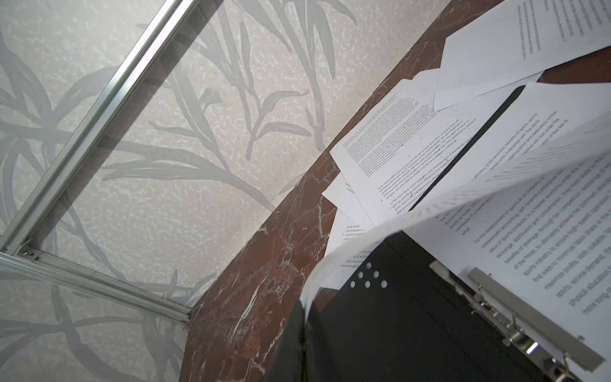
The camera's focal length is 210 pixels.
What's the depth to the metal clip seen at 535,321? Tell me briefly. Its depth is about 145 millimeters.
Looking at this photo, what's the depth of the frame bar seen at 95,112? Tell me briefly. It's 387 millimeters away.
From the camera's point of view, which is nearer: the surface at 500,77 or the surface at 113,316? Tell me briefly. The surface at 500,77 is closest.
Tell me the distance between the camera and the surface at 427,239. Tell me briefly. Depth: 231 millimeters.
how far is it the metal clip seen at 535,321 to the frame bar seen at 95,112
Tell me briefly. ~626 millimeters
